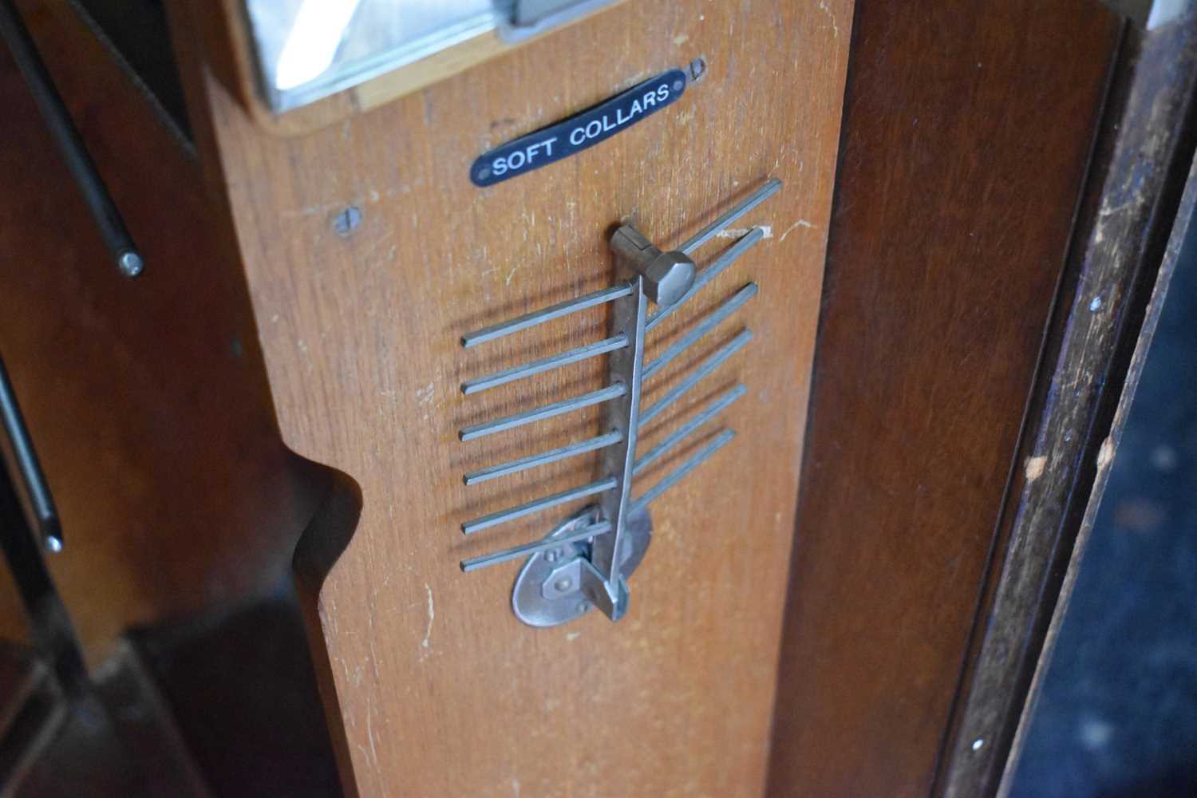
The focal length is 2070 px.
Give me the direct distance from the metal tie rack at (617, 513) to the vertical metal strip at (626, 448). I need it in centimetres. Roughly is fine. 3 cm.
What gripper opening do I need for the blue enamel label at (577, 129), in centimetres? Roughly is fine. 1 cm.
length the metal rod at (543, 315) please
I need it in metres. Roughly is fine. 0.06 m.
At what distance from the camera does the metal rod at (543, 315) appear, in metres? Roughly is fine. 0.74 m.
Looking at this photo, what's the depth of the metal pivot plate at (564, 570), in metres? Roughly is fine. 0.84 m.
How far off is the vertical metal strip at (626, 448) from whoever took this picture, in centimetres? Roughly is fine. 79 cm.
